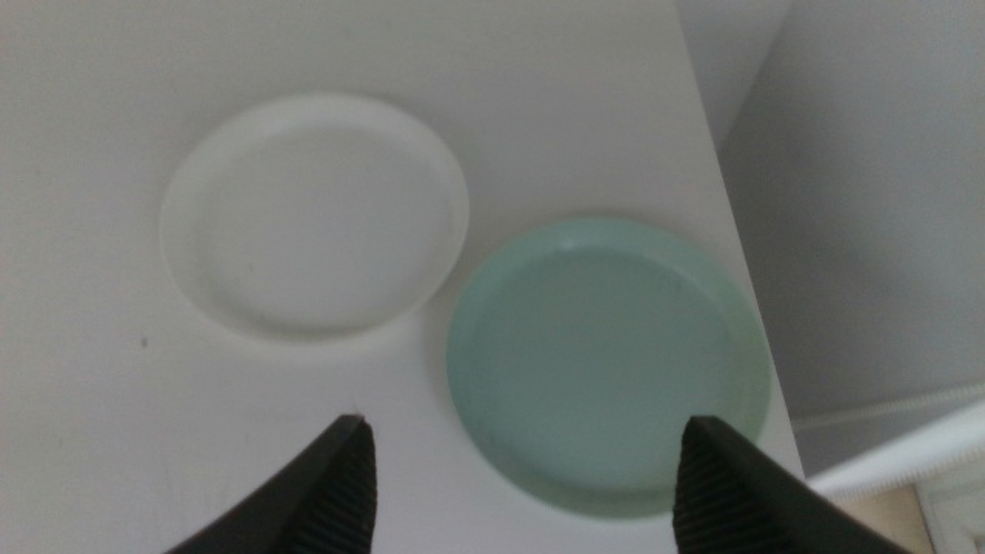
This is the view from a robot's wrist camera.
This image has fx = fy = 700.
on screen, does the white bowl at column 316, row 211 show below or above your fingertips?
above

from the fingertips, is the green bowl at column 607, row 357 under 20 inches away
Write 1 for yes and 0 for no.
1

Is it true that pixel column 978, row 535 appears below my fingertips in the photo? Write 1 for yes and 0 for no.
1

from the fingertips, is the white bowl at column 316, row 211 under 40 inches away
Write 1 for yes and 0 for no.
1

